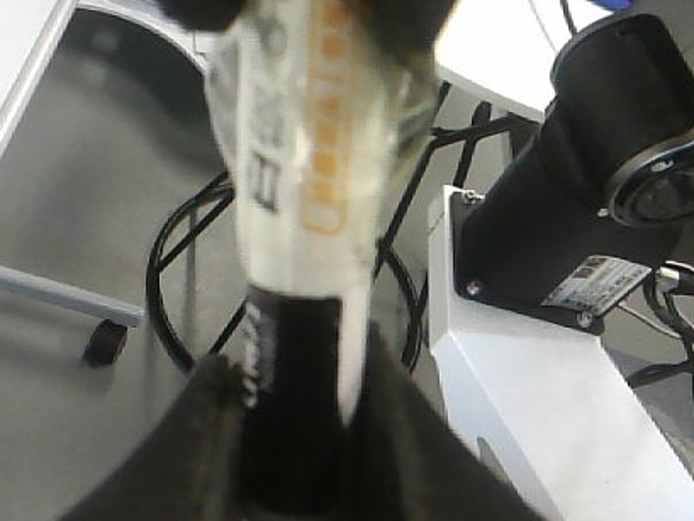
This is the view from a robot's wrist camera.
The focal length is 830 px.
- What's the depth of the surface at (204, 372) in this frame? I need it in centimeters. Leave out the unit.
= 11.3
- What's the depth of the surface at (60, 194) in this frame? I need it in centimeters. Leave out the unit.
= 129.3
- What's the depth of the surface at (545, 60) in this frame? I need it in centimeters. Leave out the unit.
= 73.3
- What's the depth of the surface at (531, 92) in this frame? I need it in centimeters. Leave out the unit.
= 69.3
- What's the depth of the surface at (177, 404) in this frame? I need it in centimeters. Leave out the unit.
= 10.5
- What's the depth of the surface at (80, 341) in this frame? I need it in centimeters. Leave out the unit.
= 116.4
